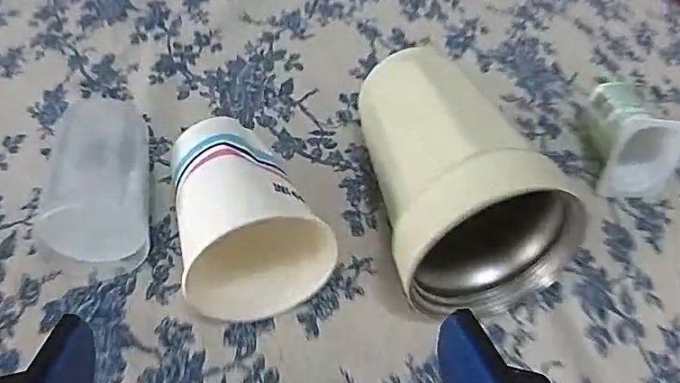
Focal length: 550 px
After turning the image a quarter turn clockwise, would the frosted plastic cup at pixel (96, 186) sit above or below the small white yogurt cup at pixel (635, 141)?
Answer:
above
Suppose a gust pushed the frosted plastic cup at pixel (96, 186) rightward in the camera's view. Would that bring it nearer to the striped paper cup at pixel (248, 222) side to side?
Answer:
yes
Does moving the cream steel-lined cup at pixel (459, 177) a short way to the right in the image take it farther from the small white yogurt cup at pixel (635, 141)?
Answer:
no
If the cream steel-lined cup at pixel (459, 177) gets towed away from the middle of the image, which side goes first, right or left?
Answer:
right
